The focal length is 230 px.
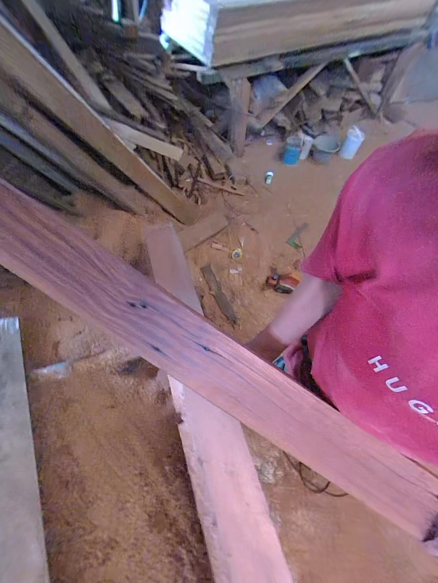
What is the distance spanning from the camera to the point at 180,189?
2084mm

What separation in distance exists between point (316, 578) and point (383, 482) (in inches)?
49.41

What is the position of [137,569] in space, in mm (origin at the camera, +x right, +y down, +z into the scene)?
(-263, 896, 720)

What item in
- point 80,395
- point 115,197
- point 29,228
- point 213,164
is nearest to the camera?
point 29,228

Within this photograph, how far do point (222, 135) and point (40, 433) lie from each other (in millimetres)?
2318

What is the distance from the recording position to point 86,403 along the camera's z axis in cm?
101.4

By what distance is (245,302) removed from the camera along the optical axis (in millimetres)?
1693

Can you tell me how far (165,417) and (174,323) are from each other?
0.834m

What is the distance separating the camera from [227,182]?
2357mm

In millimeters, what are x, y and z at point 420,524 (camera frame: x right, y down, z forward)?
(362, 417, 401)

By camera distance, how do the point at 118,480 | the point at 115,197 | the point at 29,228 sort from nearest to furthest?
the point at 29,228, the point at 118,480, the point at 115,197

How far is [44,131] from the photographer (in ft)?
2.999

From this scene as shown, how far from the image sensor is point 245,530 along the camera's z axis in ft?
1.756

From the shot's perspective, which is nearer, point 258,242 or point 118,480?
point 118,480

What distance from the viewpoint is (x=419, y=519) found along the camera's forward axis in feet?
1.322

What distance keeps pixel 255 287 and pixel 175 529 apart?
1366mm

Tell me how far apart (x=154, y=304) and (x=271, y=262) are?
1691mm

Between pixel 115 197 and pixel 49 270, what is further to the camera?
pixel 115 197

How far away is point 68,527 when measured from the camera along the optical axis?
77.5 centimetres

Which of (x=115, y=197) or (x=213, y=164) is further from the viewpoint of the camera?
(x=213, y=164)

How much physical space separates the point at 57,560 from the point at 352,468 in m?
0.966

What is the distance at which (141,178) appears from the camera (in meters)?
1.656

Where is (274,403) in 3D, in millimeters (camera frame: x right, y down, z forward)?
(96, 190, 383)
